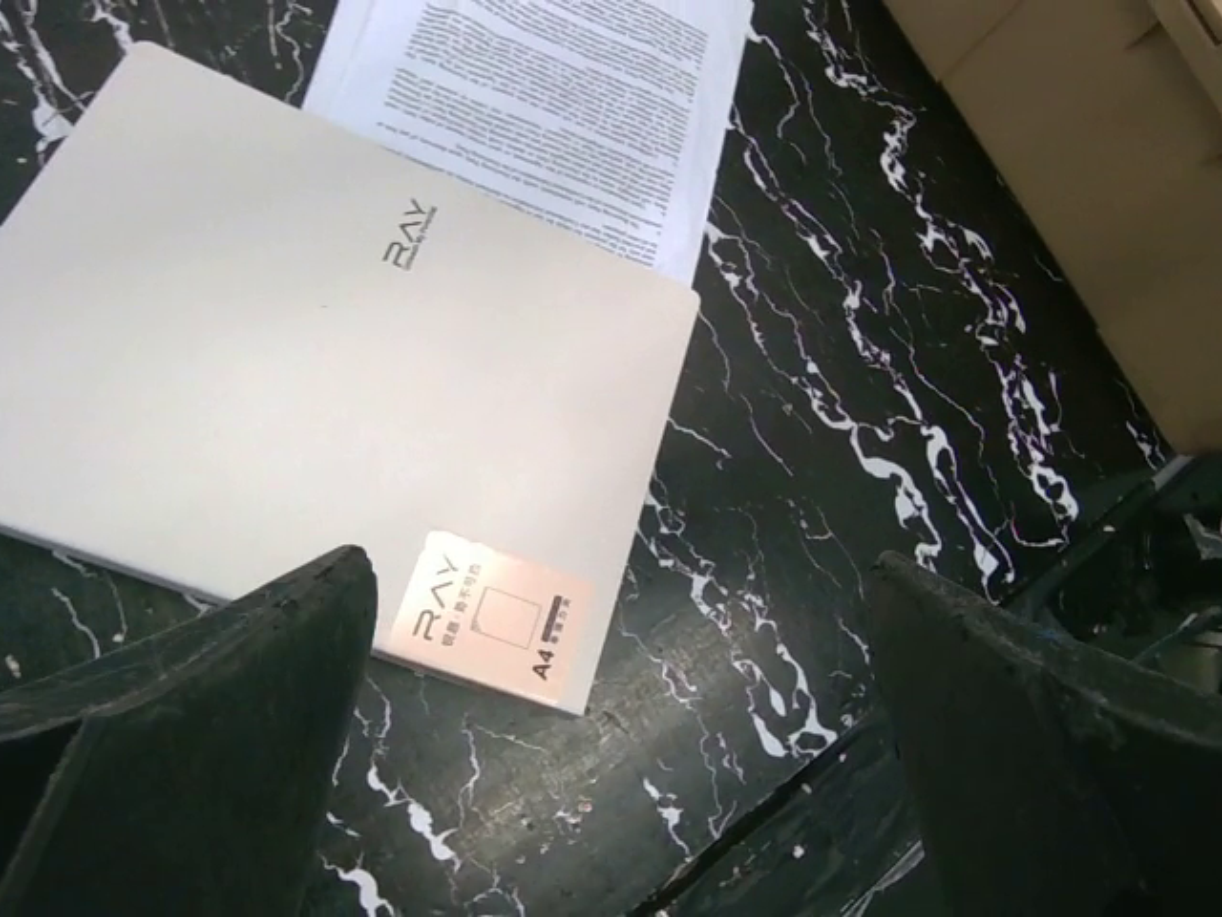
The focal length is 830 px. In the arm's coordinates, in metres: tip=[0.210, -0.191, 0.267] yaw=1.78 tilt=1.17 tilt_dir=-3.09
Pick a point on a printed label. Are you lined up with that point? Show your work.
Printed label: at (491, 612)
Where the gripper would land if lowered vertically: (440, 638)
Gap right in the image ≈ 0.022 m
Gap up in the image ≈ 0.012 m
Image right, in the arm's axes = (cos(yaw), sin(yaw)) = (cos(1.78), sin(1.78)) = (-0.208, 0.978)
Image up, in the arm's axes = (-sin(yaw), cos(yaw)) = (-0.978, -0.208)
Move = gap right · image right + gap up · image up = 0.022 · (-0.208, 0.978) + 0.012 · (-0.978, -0.208) = (-0.016, 0.019) m
Goal = tip + move = (0.210, -0.191) + (-0.016, 0.019) = (0.194, -0.172) m
Distance to move = √((-0.016)² + 0.019²) = 0.025 m
Lined up (within 0.02 m)? 0.025 ≥ 0.02, so no
